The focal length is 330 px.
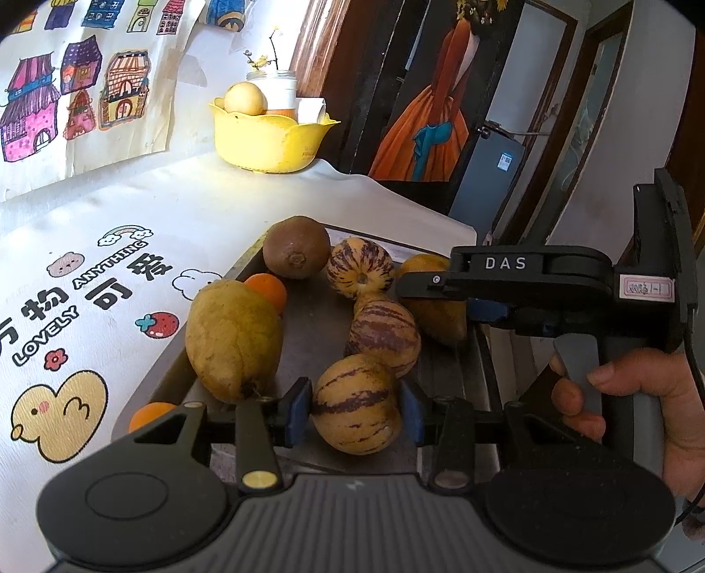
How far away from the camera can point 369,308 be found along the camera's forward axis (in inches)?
7.43

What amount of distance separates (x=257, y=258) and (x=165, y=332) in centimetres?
10.3

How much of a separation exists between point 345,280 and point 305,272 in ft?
0.108

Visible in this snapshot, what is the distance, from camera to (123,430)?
11.6 cm

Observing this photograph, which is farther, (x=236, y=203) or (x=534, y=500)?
(x=236, y=203)

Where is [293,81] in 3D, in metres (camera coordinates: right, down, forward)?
(-0.091, -0.333, 0.395)

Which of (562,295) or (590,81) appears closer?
(562,295)

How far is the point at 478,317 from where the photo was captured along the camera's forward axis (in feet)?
0.782

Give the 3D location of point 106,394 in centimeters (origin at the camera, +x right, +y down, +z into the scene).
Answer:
(-13.6, 4.8, 13.6)

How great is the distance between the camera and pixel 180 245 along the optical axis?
0.264 m

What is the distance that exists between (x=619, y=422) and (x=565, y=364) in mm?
49

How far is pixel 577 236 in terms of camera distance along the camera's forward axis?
1.121 metres

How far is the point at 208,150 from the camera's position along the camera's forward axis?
480 millimetres

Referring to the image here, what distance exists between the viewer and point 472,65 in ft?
2.889

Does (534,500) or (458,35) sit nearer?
(534,500)

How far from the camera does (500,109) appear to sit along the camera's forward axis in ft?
5.951

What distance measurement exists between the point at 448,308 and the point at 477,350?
41mm

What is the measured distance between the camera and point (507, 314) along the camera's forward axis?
22.8 centimetres

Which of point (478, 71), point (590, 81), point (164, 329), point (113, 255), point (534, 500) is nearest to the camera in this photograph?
point (534, 500)

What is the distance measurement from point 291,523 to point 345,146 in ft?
2.769

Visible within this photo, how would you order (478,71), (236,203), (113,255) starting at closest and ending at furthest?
(113,255) → (236,203) → (478,71)

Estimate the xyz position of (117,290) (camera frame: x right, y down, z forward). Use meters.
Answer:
(-0.178, -0.012, 0.198)

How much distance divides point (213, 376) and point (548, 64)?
262.2cm
